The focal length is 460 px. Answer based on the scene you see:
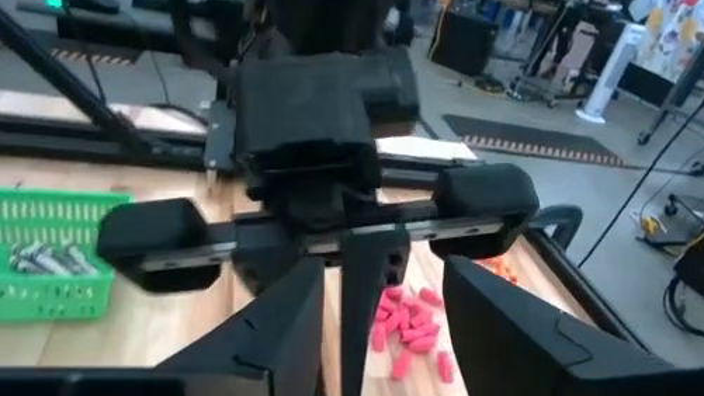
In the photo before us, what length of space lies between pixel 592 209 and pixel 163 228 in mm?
2861

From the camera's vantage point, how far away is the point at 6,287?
31.7 centimetres

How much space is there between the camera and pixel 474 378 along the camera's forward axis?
0.089 meters

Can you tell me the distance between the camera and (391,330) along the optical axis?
416 mm

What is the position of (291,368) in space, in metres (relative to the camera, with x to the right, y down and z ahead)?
(-0.009, 0.025, 0.067)

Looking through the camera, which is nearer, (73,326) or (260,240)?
(260,240)

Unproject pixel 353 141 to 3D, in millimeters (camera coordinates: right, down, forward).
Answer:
(0, -20, 156)

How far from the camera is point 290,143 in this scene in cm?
15.6

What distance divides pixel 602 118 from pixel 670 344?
2987 millimetres

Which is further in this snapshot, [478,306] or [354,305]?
[354,305]

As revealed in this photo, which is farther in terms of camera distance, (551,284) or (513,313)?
(551,284)

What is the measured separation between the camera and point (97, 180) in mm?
518

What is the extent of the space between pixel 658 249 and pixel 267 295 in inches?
112.90

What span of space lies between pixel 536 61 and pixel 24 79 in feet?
13.384

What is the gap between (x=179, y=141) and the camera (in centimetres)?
59.8

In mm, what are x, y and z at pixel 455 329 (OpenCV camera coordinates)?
(22, 28, 97)

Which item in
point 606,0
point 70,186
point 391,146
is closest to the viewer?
point 70,186

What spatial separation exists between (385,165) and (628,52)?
4.131 metres

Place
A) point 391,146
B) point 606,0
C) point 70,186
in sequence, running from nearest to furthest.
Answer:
1. point 70,186
2. point 391,146
3. point 606,0

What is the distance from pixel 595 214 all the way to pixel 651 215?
1.370 ft

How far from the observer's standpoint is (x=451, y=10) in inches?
172.17

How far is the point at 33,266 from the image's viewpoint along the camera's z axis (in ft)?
1.250

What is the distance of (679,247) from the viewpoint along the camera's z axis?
2422 mm
